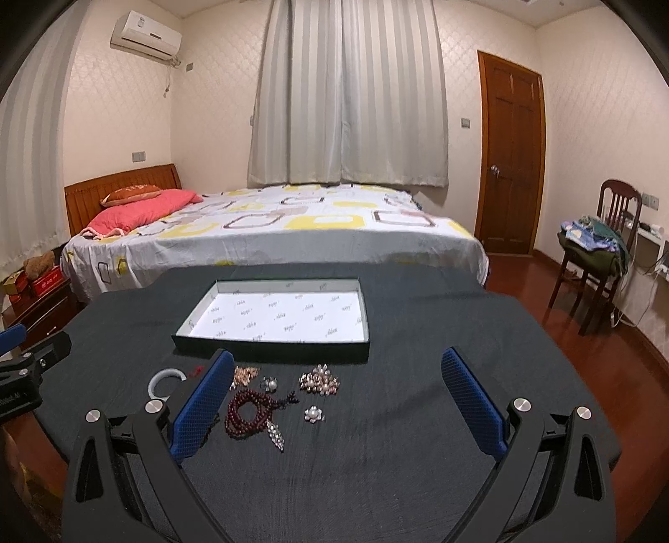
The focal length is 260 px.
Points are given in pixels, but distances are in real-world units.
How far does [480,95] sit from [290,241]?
2.236 m

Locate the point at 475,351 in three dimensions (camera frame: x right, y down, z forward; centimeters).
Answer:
(22.1, 11.5, 36.0)

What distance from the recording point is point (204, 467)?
197mm

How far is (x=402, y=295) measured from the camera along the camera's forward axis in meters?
0.534

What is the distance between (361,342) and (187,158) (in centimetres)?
248.5

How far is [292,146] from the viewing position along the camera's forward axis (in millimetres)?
1816

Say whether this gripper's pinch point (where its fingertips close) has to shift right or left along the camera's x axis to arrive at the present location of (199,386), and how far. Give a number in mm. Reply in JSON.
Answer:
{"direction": "left", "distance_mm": 52}

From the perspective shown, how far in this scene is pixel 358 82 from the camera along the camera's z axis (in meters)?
1.565

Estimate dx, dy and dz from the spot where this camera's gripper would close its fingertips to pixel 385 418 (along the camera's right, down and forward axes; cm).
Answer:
(5.5, 12.9, 14.1)

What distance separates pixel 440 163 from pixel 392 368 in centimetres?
200.8

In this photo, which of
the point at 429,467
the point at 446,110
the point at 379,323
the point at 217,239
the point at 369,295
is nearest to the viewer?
the point at 429,467

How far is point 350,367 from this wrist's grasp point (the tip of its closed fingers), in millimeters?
240

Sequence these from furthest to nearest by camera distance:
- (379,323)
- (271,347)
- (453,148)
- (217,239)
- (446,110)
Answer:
(453,148) > (446,110) > (217,239) > (379,323) > (271,347)

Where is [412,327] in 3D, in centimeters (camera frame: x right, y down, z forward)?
(13.0, 8.3, 43.0)

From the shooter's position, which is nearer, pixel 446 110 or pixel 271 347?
pixel 271 347

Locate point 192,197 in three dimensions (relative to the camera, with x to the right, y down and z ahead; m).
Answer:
(-1.060, -0.599, 1.580)

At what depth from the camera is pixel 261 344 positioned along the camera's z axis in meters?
0.351

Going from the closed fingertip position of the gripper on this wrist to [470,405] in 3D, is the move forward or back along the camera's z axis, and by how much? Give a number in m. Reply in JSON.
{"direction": "back", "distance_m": 0.051}

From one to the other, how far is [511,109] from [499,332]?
2432mm

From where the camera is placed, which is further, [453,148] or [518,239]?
[518,239]

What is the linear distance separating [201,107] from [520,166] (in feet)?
9.978

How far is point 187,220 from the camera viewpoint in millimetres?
1056

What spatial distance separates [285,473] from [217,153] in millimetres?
2414

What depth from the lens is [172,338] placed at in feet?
1.165

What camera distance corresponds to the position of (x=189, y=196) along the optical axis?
1551 mm

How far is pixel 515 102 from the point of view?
60.01 inches

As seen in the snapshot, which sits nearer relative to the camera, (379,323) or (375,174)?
(379,323)
